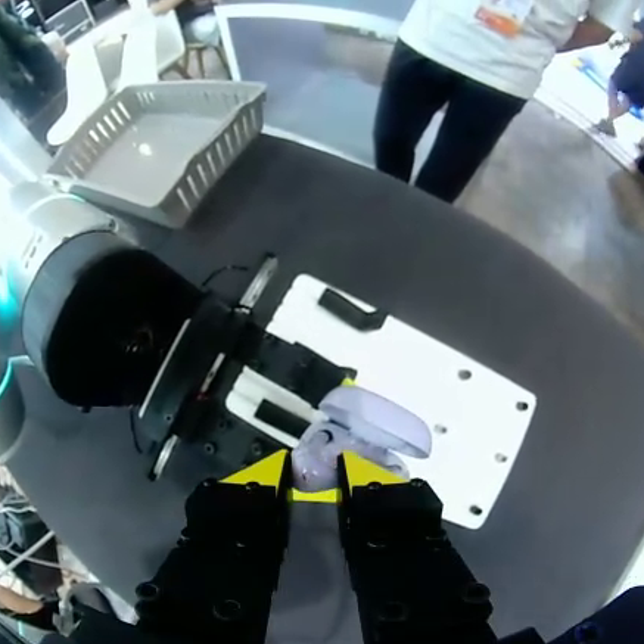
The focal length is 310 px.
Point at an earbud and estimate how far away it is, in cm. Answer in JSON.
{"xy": [313, 464], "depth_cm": 10.4}
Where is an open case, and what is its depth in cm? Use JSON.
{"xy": [375, 423], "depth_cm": 10.9}
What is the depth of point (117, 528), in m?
0.258
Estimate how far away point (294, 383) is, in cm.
14.0
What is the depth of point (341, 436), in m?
0.110
